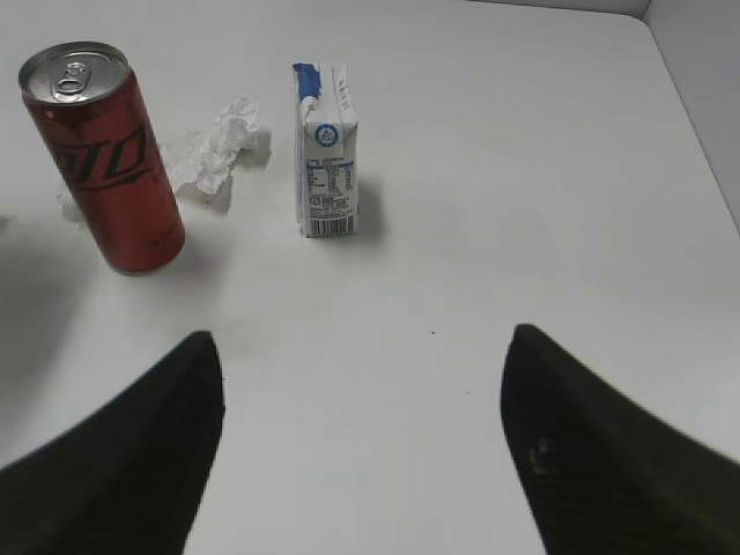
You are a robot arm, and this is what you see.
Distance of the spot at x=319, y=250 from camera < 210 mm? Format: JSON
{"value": false}
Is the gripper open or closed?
It is open
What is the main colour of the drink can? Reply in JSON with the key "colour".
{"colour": "red"}
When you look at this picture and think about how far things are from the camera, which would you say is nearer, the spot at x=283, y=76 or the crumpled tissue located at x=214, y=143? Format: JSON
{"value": "crumpled tissue located at x=214, y=143"}
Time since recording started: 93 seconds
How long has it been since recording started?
It has been 93 seconds since recording started.
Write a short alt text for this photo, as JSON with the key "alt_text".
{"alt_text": "A drink can, a small carton and a crumpled tissue on a white table, with two dark gripper fingers in the foreground."}
